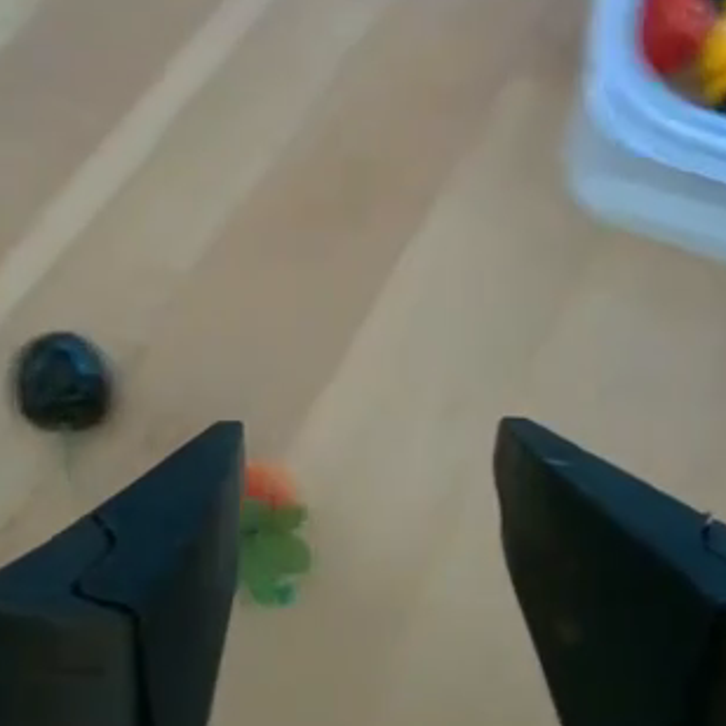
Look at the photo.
Operator: To pick up the dark round berry at (59, 365), how wide is it across? Tell me briefly.
Robot: Around 2.2 centimetres, I'd say.
Operator: So how far away from us is the dark round berry at (59, 365) in this picture? Tell me briefly.
Robot: The camera is 17.6 centimetres from the dark round berry at (59, 365).
